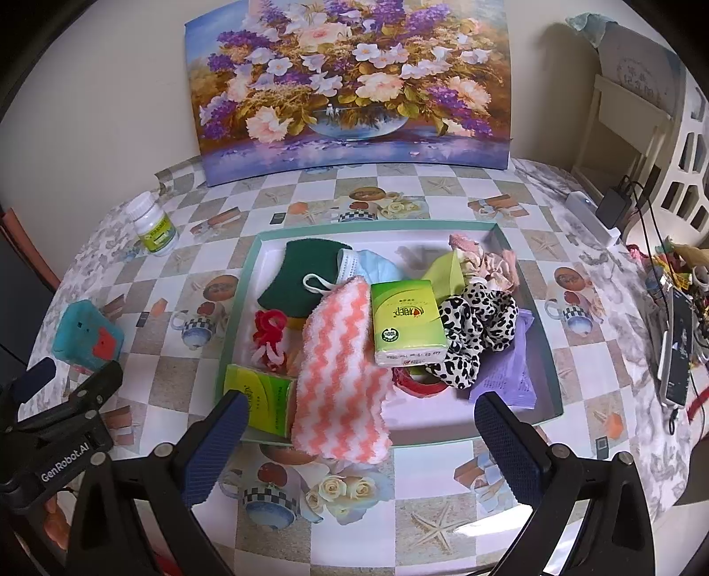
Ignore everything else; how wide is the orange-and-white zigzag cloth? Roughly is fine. Approximately 0.06 meters.
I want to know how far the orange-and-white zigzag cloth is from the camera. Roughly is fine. Approximately 0.17 meters.
